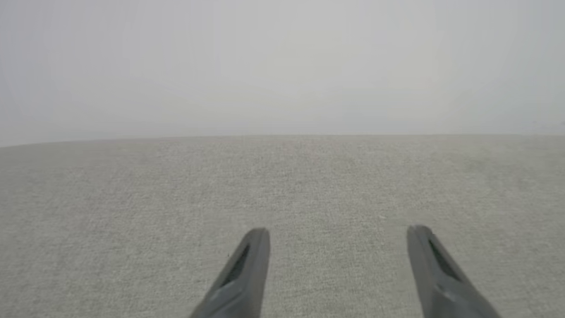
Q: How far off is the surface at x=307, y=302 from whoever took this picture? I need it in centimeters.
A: 18.4
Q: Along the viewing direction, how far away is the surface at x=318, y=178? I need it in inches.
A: 11.5
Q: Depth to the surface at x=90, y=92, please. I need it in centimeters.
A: 52.3
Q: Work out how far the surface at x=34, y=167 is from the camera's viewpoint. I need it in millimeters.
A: 346
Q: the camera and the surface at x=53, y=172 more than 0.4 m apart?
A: no
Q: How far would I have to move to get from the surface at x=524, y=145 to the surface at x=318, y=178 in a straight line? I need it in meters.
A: 0.239
